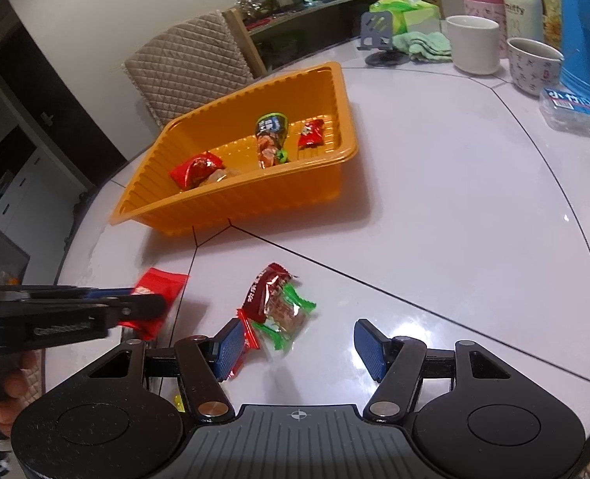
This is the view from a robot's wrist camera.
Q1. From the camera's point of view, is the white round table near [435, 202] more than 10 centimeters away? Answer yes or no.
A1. yes

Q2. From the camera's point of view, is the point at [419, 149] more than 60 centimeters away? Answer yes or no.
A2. no

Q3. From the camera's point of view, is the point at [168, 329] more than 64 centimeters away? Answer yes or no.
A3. no

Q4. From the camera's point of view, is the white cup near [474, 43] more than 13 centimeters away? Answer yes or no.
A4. yes

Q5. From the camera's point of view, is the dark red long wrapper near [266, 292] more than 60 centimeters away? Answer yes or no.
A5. no

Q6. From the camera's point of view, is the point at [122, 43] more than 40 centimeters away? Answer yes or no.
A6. yes

